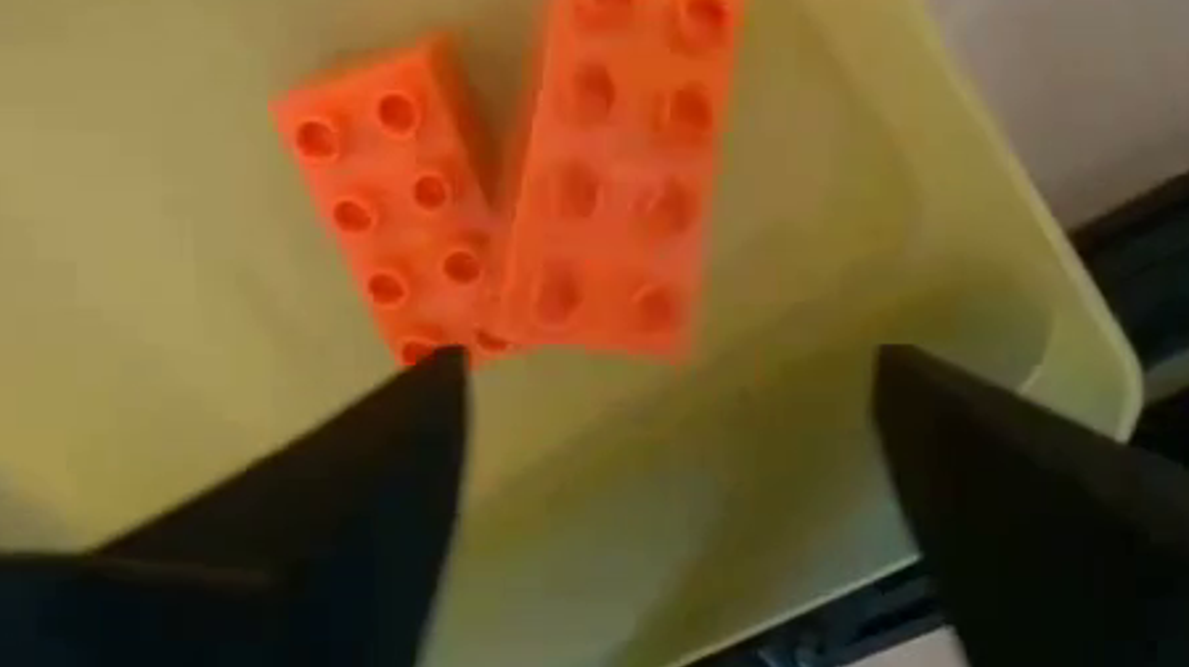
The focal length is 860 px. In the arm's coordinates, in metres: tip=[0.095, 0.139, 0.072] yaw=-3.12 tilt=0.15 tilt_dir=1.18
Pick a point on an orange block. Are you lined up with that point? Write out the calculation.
Orange block: pixel (618, 149)
Going straight down, the gripper lands at: (668, 213)
Gap right in the image ~ -0.009 m
Gap up in the image ~ 0.011 m
Image right, in the arm's axes = (cos(yaw), sin(yaw)) = (cos(-3.12), sin(-3.12)) = (-1.000, -0.022)
Image up, in the arm's axes = (-sin(yaw), cos(yaw)) = (0.022, -1.000)
Move = gap right * image right + gap up * image up = -0.009 * (-1.000, -0.022) + 0.011 * (0.022, -1.000) = (0.009, -0.011) m
Goal = tip + move = (0.095, 0.139) + (0.009, -0.011) = (0.104, 0.128) m
Distance to move = sqrt(0.009**2 + (-0.011)**2) = 0.014 m
Lined up (within 0.02 m)? 0.014 < 0.02, so yes
